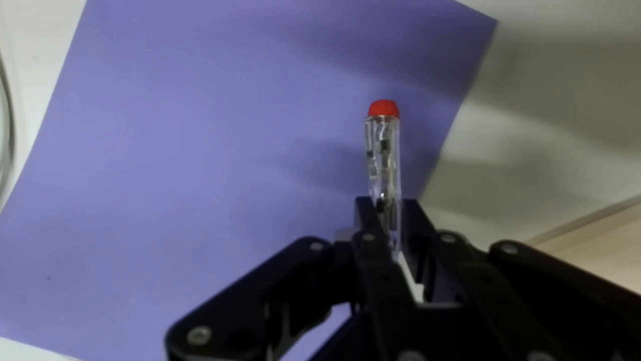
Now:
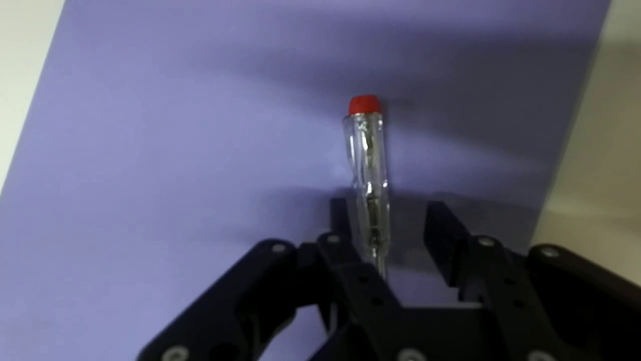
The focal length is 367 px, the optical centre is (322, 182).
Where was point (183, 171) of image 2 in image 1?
[170, 129]
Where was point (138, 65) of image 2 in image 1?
[141, 47]
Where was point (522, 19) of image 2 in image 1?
[428, 37]
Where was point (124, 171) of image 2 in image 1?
[127, 125]
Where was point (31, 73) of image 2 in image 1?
[61, 46]
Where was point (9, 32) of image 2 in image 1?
[45, 14]
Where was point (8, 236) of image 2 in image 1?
[41, 165]
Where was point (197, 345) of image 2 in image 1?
on the gripper
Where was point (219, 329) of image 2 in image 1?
on the gripper
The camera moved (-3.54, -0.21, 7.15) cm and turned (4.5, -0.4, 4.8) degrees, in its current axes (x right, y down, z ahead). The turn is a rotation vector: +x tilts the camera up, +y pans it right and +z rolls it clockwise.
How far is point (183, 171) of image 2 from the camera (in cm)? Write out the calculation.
Same point in image 1: (170, 129)
Lens distortion: small
Without the rotation = (170, 129) rotated by (-4.5, 0.4, -4.8) degrees = (171, 171)
Shift in x = 171 − 183 = -12 px
Pixels from centre = 171 − 322 = -151 px
Depth = (focal length × move right − pixels from centre × move ahead) / shift = (367 × (-3.54) − (-151) × 7.15) / (-12) = (-1299.18 − (-1079.65)) / (-12) = -219.53 / (-12) = 18.3 cm
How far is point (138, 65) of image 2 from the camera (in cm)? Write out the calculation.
Same point in image 1: (141, 47)
Lens distortion: small
Without the rotation = (141, 47) rotated by (-4.5, 0.4, -4.8) degrees = (139, 94)
Shift in y = 94 − 65 = 29 px
Pixels from centre = 94 − 182 = -88 px
Depth = (focal length × move down − pixels from centre × move ahead) / shift = (367 × (-0.21) − (-88) × 7.15) / 29 = (-77.07 − (-629.2)) / 29 = 552.13 / 29 = 19.0 cm
